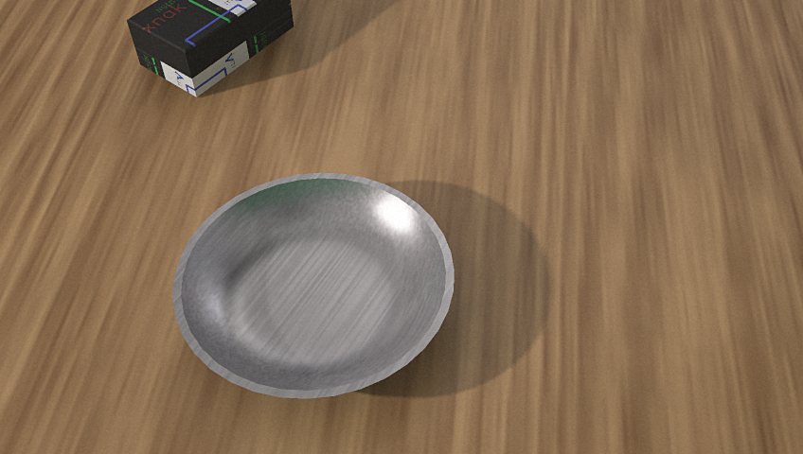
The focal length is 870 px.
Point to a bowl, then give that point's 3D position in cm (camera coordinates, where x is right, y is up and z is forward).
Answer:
[313, 286], at (-3.3, -2.2, 32.5)

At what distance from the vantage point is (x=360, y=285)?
0.325 metres

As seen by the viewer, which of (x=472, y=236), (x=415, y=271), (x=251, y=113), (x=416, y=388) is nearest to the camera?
(x=416, y=388)

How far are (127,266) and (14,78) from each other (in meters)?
0.137

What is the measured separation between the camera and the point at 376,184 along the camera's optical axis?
0.339m

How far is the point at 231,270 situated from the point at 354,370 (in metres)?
0.066

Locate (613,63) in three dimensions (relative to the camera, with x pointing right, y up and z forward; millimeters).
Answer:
(100, 77, 412)

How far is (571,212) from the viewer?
0.352 meters

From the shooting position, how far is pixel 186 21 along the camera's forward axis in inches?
15.50

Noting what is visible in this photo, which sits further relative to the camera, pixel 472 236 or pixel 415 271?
pixel 472 236

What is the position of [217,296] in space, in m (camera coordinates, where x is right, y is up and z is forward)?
(-0.067, -0.025, 0.319)

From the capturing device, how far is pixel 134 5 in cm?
44.8

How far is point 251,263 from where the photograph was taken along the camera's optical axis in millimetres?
332

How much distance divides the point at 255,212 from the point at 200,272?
34mm

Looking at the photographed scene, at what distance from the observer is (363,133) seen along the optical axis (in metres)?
0.384

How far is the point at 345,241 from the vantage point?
339 mm

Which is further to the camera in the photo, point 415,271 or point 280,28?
point 280,28

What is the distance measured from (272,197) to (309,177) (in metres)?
0.016
